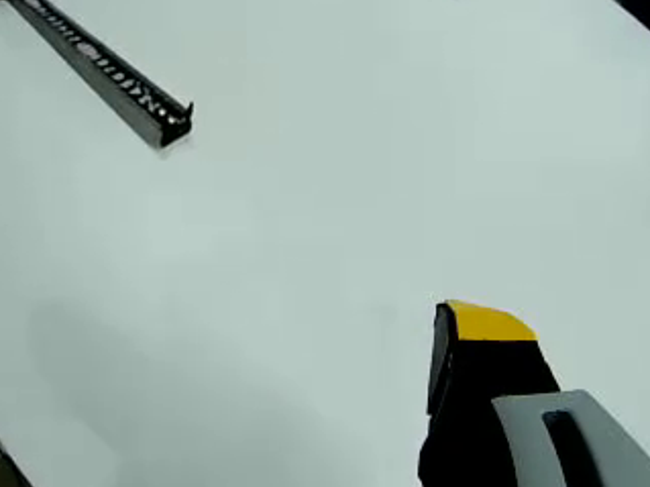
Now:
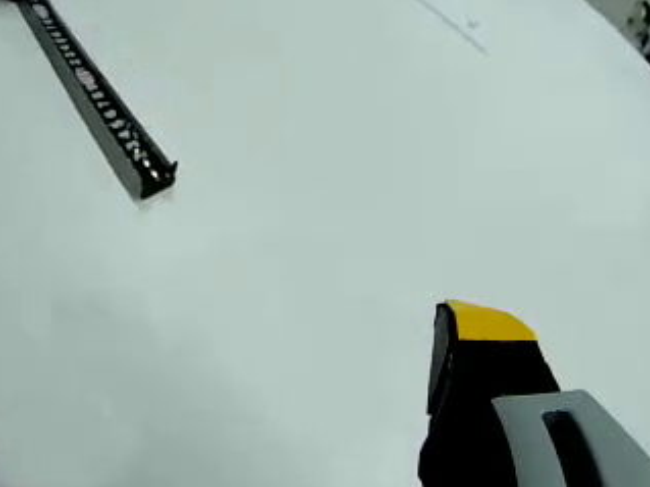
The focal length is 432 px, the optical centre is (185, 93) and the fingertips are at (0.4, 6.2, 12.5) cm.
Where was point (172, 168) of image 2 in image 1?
[187, 112]
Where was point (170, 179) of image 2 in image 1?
[187, 124]
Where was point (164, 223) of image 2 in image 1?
[182, 170]
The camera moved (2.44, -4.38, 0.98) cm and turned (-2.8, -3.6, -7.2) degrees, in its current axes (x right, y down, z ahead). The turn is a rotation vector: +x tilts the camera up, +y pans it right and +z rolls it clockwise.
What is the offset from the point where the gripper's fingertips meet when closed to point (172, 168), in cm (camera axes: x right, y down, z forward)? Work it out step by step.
Same point in image 1: (187, 112)
Lens distortion: small
Corrected for the turn = (187, 112) rotated by (2.8, 3.6, 7.2) degrees = (213, 93)
Disparity in y = 93 - 168 = -75 px
Pixels from centre = 93 - 93 = 0 px
Depth = (focal length * move down - pixels from centre * move ahead) / disparity = (432 * (-4.38) - 0 * 0.98) / (-75) = (-1892.16 - 0) / (-75) = -1892.16 / (-75) = 25.2 cm
Right of the camera = (x - centre x) * depth / focal length = (172 - 185) * 25.2 / 432 = -0.8 cm
Down from the camera = (y - centre y) * depth / focal length = (168 - 93) * 25.2 / 432 = 4.4 cm
Offset = (right, down, depth) - fingertips = (-0.8, 4.4, 25.2) - (0.4, 6.2, 12.5) = (-1.2, -1.8, 12.7) cm
Between the fingers? no
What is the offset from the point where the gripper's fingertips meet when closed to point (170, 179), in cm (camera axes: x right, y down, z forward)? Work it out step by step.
Same point in image 1: (187, 124)
Lens distortion: small
Corrected for the turn = (187, 124) rotated by (2.8, 3.6, 7.2) degrees = (212, 105)
Disparity in y = 105 - 179 = -74 px
Pixels from centre = 105 - 93 = 12 px
Depth = (focal length * move down - pixels from centre * move ahead) / disparity = (432 * (-4.38) - 12 * 0.98) / (-74) = (-1892.16 - 11.76) / (-74) = -1903.92 / (-74) = 25.7 cm
Right of the camera = (x - centre x) * depth / focal length = (170 - 185) * 25.7 / 432 = -0.9 cm
Down from the camera = (y - centre y) * depth / focal length = (179 - 93) * 25.7 / 432 = 5.1 cm
Offset = (right, down, depth) - fingertips = (-0.9, 5.1, 25.7) - (0.4, 6.2, 12.5) = (-1.3, -1.1, 13.2) cm
Between the fingers? no
